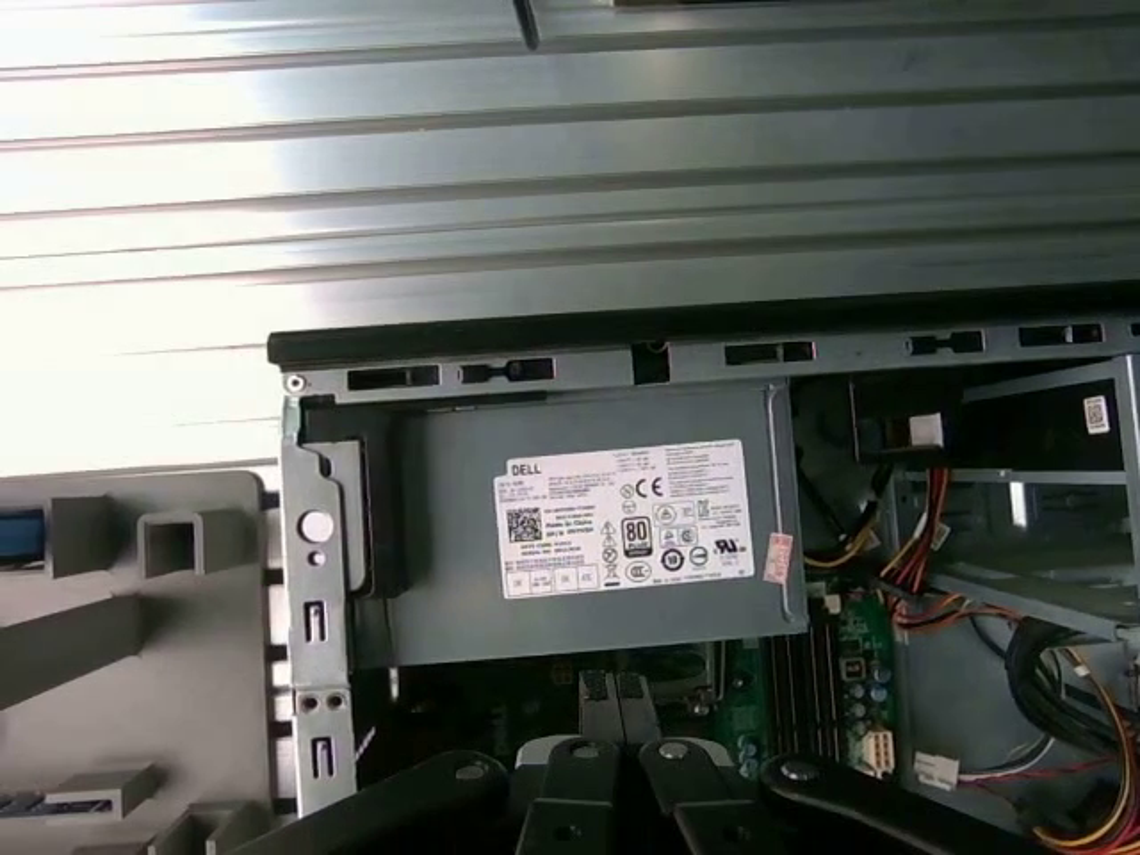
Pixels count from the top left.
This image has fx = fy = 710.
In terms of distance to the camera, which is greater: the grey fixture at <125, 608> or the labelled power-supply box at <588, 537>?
The grey fixture
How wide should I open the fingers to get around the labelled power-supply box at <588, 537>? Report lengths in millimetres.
78 millimetres
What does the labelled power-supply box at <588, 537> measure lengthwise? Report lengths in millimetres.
119 millimetres
